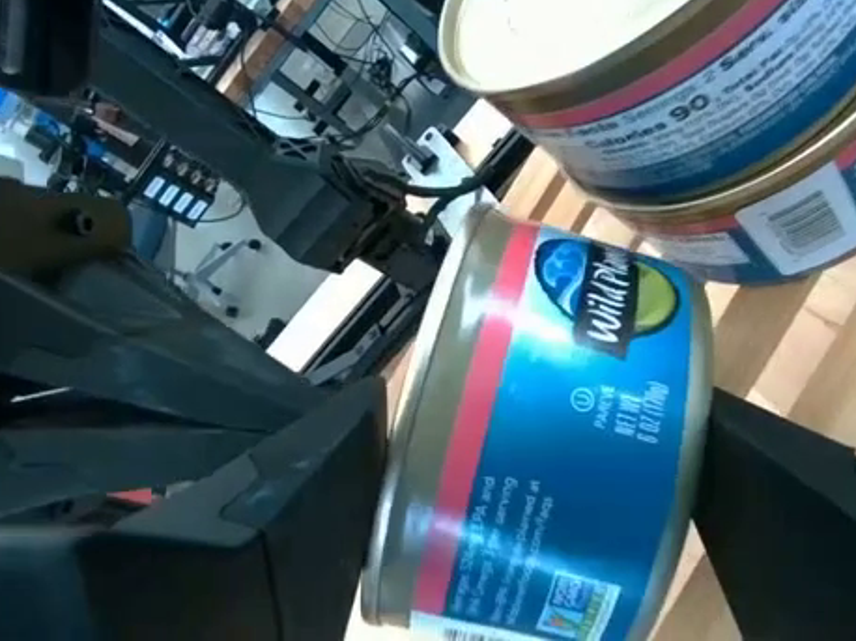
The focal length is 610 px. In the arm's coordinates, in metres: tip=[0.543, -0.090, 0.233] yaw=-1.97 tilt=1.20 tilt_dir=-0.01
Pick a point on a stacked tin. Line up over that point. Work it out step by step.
Stacked tin: pixel (726, 98)
Going straight down, the gripper lands at: (537, 407)
Offset right in the image ~ 0.049 m
Offset up in the image ~ 0.037 m
Image right, in the arm's axes = (cos(yaw), sin(yaw)) = (cos(-1.97), sin(-1.97)) = (-0.389, -0.921)
Image up, in the arm's axes = (-sin(yaw), cos(yaw)) = (0.921, -0.389)
Move = offset right * image right + offset up * image up = 0.049 * (-0.389, -0.921) + 0.037 * (0.921, -0.389) = (0.015, -0.060) m
Target = tip + move = (0.543, -0.090) + (0.015, -0.060) = (0.558, -0.150) m
Distance to move = sqrt(0.015**2 + (-0.060)**2) = 0.062 m
Lined up already (within 0.02 m)? 0.062 >= 0.02, so no
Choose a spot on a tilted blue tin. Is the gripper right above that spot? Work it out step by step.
Tilted blue tin: pixel (557, 434)
Going straight down, the gripper lands at: (537, 407)
Offset right in the image ~ 0.011 m
Offset up in the image ~ -0.013 m
Image right, in the arm's axes = (cos(yaw), sin(yaw)) = (cos(-1.97), sin(-1.97)) = (-0.389, -0.921)
Image up, in the arm's axes = (-sin(yaw), cos(yaw)) = (0.921, -0.389)
Move = offset right * image right + offset up * image up = 0.011 * (-0.389, -0.921) + (-0.013) * (0.921, -0.389) = (-0.016, -0.005) m
Target = tip + move = (0.543, -0.090) + (-0.016, -0.005) = (0.527, -0.095) m
Distance to move = sqrt((-0.016)**2 + (-0.005)**2) = 0.017 m
Lined up (within 0.02 m)? 0.017 < 0.02, so yes
